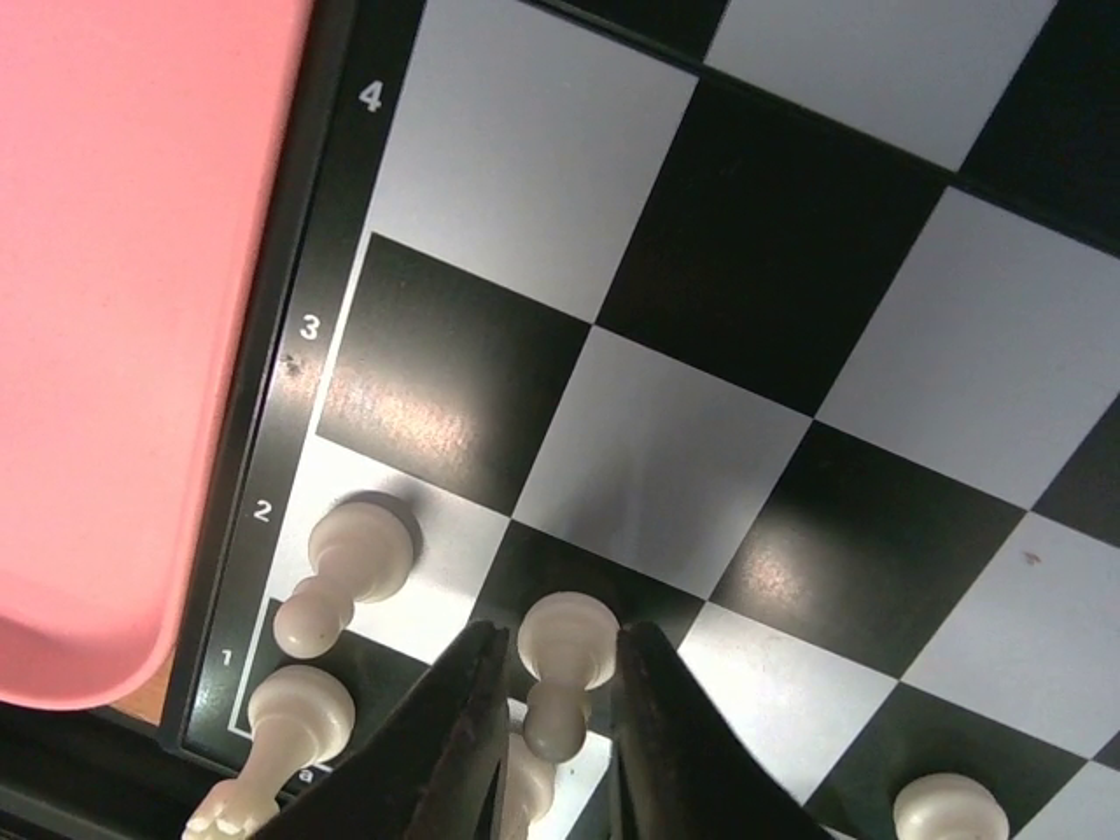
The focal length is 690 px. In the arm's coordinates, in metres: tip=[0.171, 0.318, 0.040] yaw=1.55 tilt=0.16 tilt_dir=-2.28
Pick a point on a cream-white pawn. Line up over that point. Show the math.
Cream-white pawn: pixel (569, 630)
Where the gripper would land: (568, 661)
Gap right in the image ≈ -0.001 m
Gap up in the image ≈ 0.001 m
Image right, in the arm's axes = (cos(yaw), sin(yaw)) = (cos(1.55), sin(1.55)) = (0.021, 1.000)
Image up, in the arm's axes = (-sin(yaw), cos(yaw)) = (-1.000, 0.021)
Move = gap right · image right + gap up · image up = -0.001 · (0.021, 1.000) + 0.001 · (-1.000, 0.021) = (-0.001, -0.001) m
Target = tip + move = (0.171, 0.318) + (-0.001, -0.001) = (0.170, 0.317) m
Distance to move = √((-0.001)² + (-0.001)²) = 0.001 m
Lined up before moving (within 0.02 m)? 0.001 < 0.02, so yes
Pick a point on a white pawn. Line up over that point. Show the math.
White pawn: pixel (359, 546)
Where the gripper would land: (568, 661)
Gap right in the image ≈ -0.031 m
Gap up in the image ≈ 0.013 m
Image right, in the arm's axes = (cos(yaw), sin(yaw)) = (cos(1.55), sin(1.55)) = (0.021, 1.000)
Image up, in the arm's axes = (-sin(yaw), cos(yaw)) = (-1.000, 0.021)
Move = gap right · image right + gap up · image up = -0.031 · (0.021, 1.000) + 0.013 · (-1.000, 0.021) = (-0.014, -0.031) m
Target = tip + move = (0.171, 0.318) + (-0.014, -0.031) = (0.157, 0.287) m
Distance to move = √((-0.014)² + (-0.031)²) = 0.034 m
Lined up before moving (within 0.02 m)? 0.034 ≥ 0.02, so no
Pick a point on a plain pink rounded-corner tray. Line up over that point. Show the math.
Plain pink rounded-corner tray: pixel (146, 109)
Where the gripper would land: (568, 661)
Gap right in the image ≈ -0.066 m
Gap up in the image ≈ 0.074 m
Image right, in the arm's axes = (cos(yaw), sin(yaw)) = (cos(1.55), sin(1.55)) = (0.021, 1.000)
Image up, in the arm's axes = (-sin(yaw), cos(yaw)) = (-1.000, 0.021)
Move = gap right · image right + gap up · image up = -0.066 · (0.021, 1.000) + 0.074 · (-1.000, 0.021) = (-0.075, -0.064) m
Target = tip + move = (0.171, 0.318) + (-0.075, -0.064) = (0.096, 0.254) m
Distance to move = √((-0.075)² + (-0.064)²) = 0.099 m
Lined up before moving (within 0.02 m)? 0.099 ≥ 0.02, so no
